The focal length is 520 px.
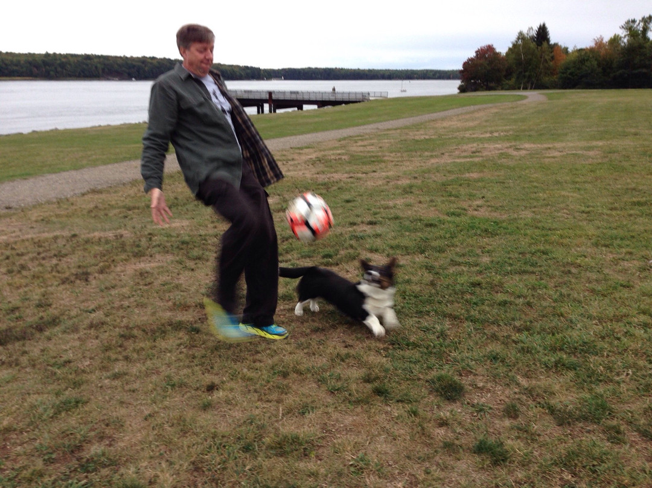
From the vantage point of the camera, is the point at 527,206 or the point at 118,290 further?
the point at 527,206

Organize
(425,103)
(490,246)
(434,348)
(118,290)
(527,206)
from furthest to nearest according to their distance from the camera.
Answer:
1. (425,103)
2. (527,206)
3. (490,246)
4. (118,290)
5. (434,348)

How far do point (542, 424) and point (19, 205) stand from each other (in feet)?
29.0

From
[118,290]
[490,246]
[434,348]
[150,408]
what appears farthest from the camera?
[490,246]

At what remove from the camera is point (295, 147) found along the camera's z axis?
15867 mm

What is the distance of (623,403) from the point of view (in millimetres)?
2803

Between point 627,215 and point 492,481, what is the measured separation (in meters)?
5.43

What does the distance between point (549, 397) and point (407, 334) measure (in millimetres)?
1059

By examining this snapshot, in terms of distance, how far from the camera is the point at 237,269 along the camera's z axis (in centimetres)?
345

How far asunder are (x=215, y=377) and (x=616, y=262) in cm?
391

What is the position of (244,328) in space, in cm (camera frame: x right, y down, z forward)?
(-58, 60, 370)

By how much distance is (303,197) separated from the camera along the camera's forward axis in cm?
396

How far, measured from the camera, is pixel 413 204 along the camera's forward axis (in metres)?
7.59

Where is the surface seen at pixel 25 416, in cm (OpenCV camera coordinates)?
(-162, 93, 280)

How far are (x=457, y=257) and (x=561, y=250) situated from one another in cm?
107

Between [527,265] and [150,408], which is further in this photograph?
[527,265]

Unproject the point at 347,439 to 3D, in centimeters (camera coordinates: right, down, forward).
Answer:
(11, 97, 259)

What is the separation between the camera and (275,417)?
9.11 ft

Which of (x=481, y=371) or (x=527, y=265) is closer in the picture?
(x=481, y=371)

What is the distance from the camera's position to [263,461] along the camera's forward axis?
7.99 ft

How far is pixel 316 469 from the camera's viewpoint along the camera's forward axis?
93.4 inches

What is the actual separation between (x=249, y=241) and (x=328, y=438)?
52.0 inches

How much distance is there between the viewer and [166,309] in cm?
425
